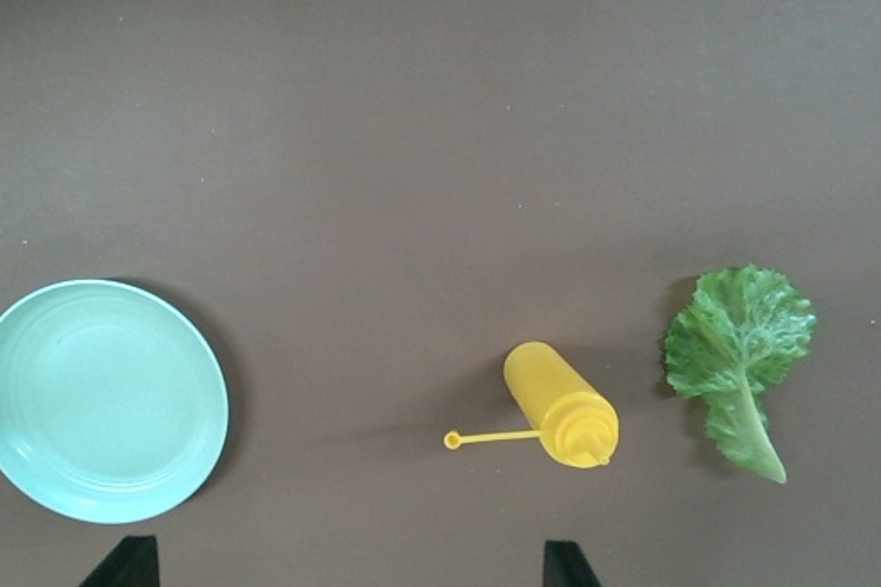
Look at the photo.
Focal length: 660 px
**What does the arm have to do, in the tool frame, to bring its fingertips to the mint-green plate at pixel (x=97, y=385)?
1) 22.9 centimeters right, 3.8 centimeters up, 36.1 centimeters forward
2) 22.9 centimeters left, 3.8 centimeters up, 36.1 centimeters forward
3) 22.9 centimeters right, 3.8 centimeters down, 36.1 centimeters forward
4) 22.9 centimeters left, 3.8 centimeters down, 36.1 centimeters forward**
4

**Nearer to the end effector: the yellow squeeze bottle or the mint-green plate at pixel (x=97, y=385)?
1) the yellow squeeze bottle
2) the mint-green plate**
1

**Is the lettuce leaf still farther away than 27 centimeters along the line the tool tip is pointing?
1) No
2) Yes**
2

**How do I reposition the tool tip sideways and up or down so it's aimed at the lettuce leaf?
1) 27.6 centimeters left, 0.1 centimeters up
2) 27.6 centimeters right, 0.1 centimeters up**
2

